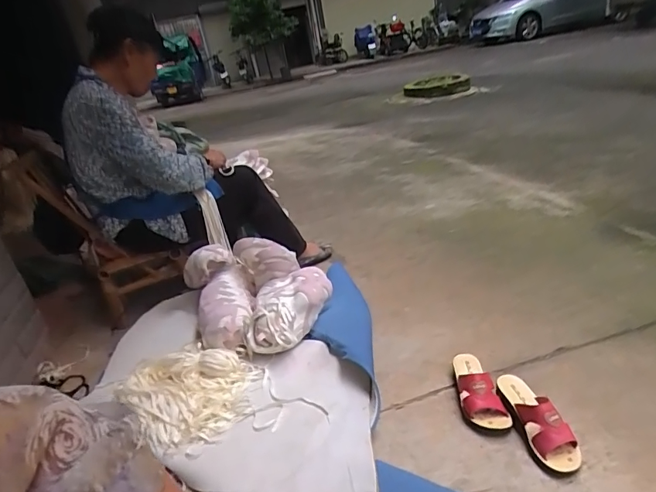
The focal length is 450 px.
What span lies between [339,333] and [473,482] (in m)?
0.507

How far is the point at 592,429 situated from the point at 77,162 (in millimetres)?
1397

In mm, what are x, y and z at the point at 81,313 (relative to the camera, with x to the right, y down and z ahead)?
(-777, 214, 1419)

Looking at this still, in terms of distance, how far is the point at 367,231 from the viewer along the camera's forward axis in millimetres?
1894

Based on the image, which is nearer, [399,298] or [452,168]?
[399,298]

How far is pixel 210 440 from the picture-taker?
97.5 cm

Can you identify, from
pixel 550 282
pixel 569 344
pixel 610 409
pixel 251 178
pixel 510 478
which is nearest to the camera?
pixel 510 478

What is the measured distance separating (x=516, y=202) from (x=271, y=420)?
4.841ft

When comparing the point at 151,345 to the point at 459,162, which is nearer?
the point at 151,345

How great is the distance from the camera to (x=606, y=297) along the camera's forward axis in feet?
4.277

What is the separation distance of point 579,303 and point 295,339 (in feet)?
2.674

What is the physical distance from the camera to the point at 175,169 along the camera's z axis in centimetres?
122.5

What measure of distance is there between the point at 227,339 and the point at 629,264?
126.3 cm

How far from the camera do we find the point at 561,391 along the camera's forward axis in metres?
1.005

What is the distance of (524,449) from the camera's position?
0.863 metres

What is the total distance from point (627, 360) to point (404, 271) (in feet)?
2.208

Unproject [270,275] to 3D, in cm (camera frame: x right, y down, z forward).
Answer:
(-17.2, 8.9, 133.9)

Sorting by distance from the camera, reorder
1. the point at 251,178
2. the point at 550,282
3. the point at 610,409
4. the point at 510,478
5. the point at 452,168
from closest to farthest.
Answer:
the point at 510,478 < the point at 610,409 < the point at 550,282 < the point at 251,178 < the point at 452,168

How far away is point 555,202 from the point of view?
1900mm

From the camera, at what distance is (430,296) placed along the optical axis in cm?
138.1

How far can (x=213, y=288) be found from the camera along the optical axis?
129.7cm

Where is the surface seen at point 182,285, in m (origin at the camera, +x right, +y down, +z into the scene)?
(-0.467, 0.128, 1.442)

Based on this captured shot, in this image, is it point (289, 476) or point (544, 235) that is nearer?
point (289, 476)
